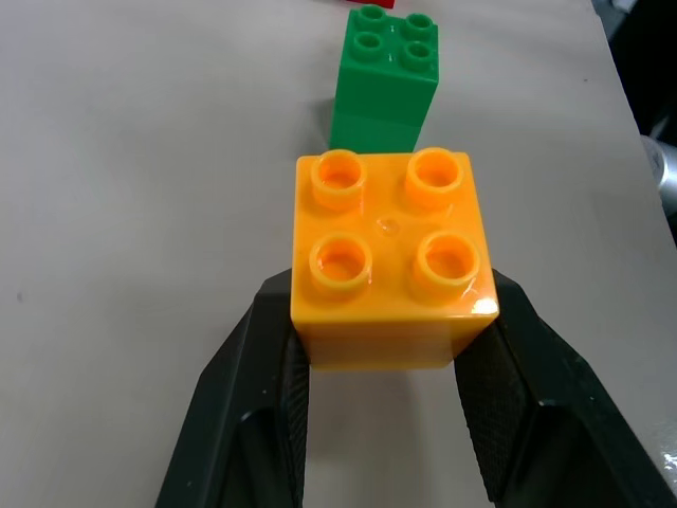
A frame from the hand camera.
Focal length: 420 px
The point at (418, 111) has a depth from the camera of 144 mm.
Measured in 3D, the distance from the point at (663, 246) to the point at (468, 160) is 136 mm.
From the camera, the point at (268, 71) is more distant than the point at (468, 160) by 107 mm.
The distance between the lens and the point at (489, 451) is 71 mm.
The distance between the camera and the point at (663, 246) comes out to 164 mm.
